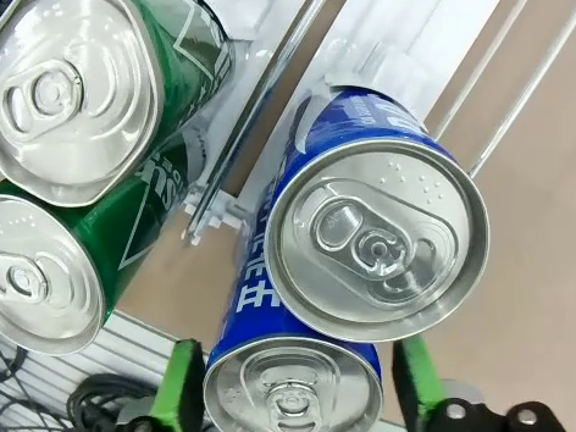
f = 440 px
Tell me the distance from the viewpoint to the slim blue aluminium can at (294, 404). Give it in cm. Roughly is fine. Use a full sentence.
The z-distance from the camera to the slim blue aluminium can at (294, 404) is 12 cm.
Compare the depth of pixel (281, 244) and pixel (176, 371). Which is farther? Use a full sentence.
Of pixel (281, 244) and pixel (176, 371), the one sitting further away is pixel (176, 371).
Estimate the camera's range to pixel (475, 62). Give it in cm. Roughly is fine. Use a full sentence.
The estimated depth of pixel (475, 62) from the camera is 21 cm.
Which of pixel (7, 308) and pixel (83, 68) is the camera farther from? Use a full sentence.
Looking at pixel (7, 308) and pixel (83, 68), the one further back is pixel (7, 308).
